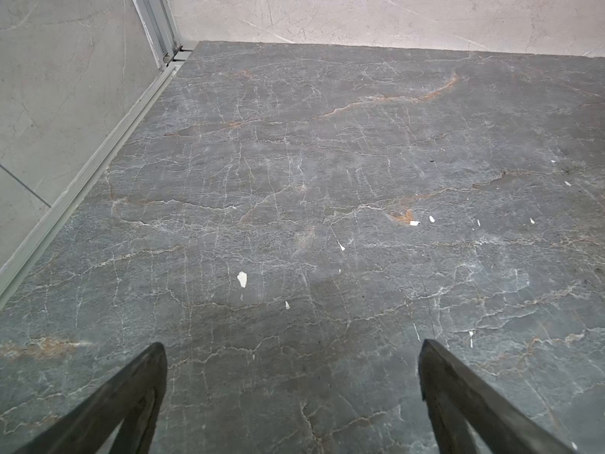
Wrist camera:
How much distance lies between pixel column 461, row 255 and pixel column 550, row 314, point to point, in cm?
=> 5.4 centimetres
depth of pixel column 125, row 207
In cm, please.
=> 20.3 centimetres
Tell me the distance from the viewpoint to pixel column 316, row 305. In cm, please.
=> 16.2 centimetres
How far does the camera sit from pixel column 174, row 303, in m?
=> 0.161 metres
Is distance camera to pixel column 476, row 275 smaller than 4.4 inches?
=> No
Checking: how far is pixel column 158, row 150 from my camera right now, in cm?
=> 24.2 centimetres
